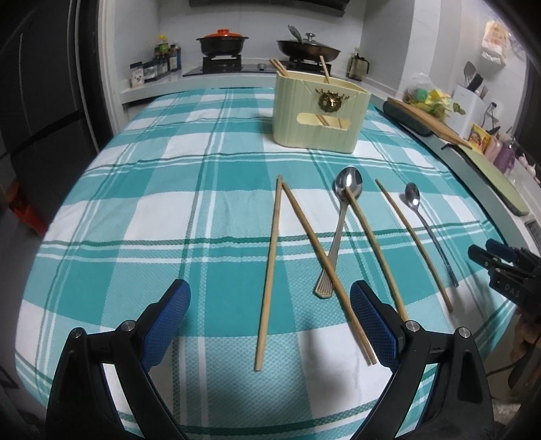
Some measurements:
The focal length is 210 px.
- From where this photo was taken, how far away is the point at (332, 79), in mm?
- ~346 millimeters
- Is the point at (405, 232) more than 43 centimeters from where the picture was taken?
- no
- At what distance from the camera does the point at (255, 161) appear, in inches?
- ~11.9 inches
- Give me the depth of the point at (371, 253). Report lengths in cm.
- ~20.5 centimeters
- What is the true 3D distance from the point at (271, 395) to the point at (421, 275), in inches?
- ~7.8 inches
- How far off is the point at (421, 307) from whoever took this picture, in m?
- ~0.160 meters
